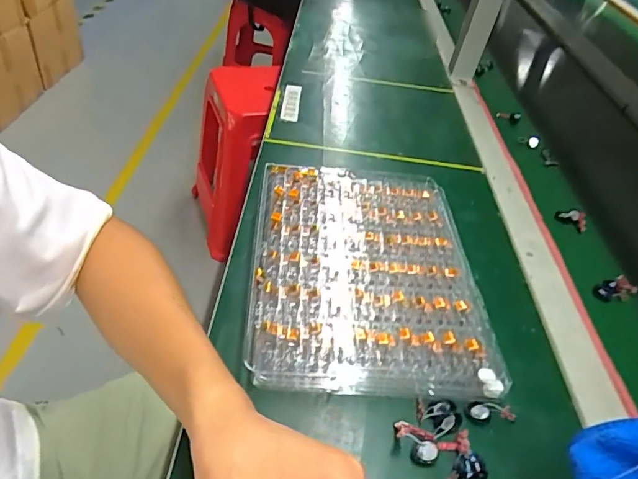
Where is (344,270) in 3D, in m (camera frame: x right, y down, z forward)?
(0.023, 0.028, 0.413)

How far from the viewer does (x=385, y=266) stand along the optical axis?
1.391 feet

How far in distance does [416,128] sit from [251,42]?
6.385ft

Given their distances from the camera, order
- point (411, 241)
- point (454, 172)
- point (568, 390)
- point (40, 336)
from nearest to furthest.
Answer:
point (568, 390), point (411, 241), point (454, 172), point (40, 336)

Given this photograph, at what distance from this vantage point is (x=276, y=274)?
15.68 inches

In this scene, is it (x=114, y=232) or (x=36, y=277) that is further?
(x=114, y=232)

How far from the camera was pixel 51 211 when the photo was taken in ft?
1.126

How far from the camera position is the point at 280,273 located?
0.400 meters

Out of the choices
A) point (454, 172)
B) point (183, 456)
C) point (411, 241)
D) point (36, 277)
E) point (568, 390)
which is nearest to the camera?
point (183, 456)

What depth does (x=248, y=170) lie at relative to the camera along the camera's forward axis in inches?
51.28

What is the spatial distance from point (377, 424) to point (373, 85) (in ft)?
1.974

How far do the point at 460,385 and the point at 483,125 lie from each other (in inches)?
20.23

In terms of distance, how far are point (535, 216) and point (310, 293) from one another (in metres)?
0.319

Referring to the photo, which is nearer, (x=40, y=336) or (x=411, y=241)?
(x=411, y=241)

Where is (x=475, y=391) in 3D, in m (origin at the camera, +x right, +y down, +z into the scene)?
(0.118, 0.116, 0.348)

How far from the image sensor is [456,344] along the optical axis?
1.199 ft

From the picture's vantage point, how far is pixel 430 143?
661 millimetres

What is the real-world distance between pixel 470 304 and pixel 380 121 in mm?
389

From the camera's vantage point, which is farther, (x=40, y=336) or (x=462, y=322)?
(x=40, y=336)

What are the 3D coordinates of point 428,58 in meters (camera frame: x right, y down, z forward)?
(0.232, -0.384, 0.970)

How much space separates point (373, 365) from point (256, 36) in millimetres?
2282

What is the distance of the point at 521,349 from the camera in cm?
40.3

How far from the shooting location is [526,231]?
0.525 metres
